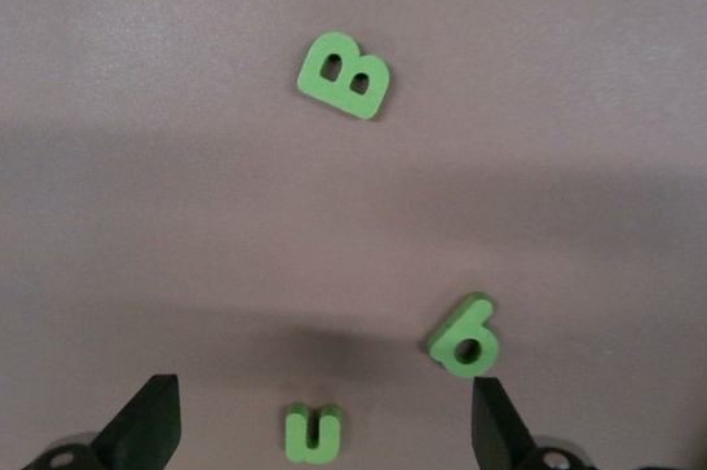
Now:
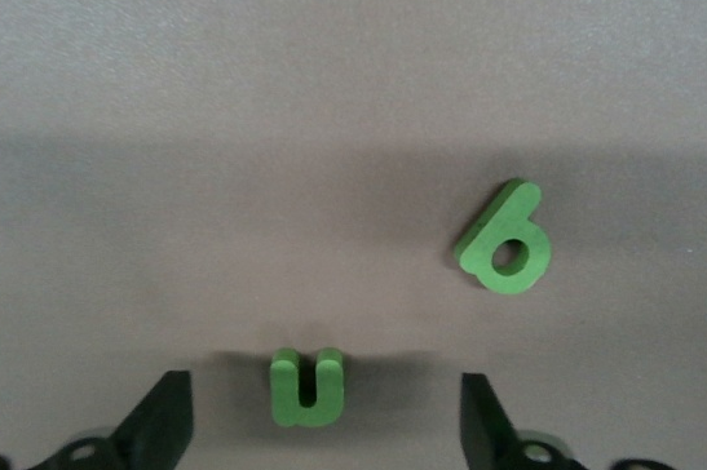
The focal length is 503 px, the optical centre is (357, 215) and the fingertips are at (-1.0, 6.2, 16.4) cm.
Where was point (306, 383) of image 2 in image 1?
[312, 430]
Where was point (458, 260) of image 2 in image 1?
[429, 350]
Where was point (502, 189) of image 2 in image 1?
[464, 300]
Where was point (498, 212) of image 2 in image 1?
[460, 318]
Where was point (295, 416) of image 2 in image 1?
[302, 454]
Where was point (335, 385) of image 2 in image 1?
[334, 433]
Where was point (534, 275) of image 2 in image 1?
[485, 365]
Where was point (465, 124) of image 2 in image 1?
[440, 249]
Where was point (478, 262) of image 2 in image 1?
[444, 353]
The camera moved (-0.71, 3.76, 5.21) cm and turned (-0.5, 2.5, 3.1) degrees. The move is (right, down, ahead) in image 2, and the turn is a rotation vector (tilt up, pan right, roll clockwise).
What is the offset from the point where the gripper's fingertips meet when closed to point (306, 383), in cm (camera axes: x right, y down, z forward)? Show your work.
Match in image 1: (312, 430)
Lens distortion: small
With the camera's turn undone = (312, 430) rotated by (0.5, -2.5, -3.1) degrees = (302, 428)
Shift in y = 428 - 383 = 45 px
Pixels from centre = 428 - 215 = 213 px
Depth = (focal length · move down - pixels from centre · move ahead) / shift = (503 · 3.76 - 213 · 5.21) / 45 = (1891.28 - 1109.73) / 45 = 781.55 / 45 = 17.4 cm
Right of the camera = (x - centre x) · depth / focal length = (306 - 357) · 17.4 / 503 = -1.8 cm
Down from the camera = (y - centre y) · depth / focal length = (383 - 215) · 17.4 / 503 = 5.8 cm
From the fingertips = (right, down, depth) - fingertips = (-1.8, 5.8, 17.4) - (-1.0, 6.2, 16.4) = (-0.8, -0.4, 1.0) cm
Would the fingertips close on that exact spot? maybe
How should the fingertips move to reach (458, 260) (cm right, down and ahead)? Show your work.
Match in image 1: (429, 350)
Lens distortion: small
With the camera's turn undone = (429, 350) rotated by (0.5, -2.5, -3.1) degrees = (414, 341)
Shift in y = 341 - 260 = 81 px
Pixels from centre = 341 - 215 = 126 px
Depth = (focal length · move down - pixels from centre · move ahead) / shift = (503 · 3.76 - 126 · 5.21) / 81 = (1891.28 - 656.46) / 81 = 1234.82 / 81 = 15.2 cm
Right of the camera = (x - centre x) · depth / focal length = (458 - 357) · 15.2 / 503 = 3.1 cm
Down from the camera = (y - centre y) · depth / focal length = (260 - 215) · 15.2 / 503 = 1.4 cm
From the fingertips = (right, down, depth) - fingertips = (3.1, 1.4, 15.2) - (-1.0, 6.2, 16.4) = (4.1, -4.8, -1.2) cm
Would the fingertips close on that exact spot? no
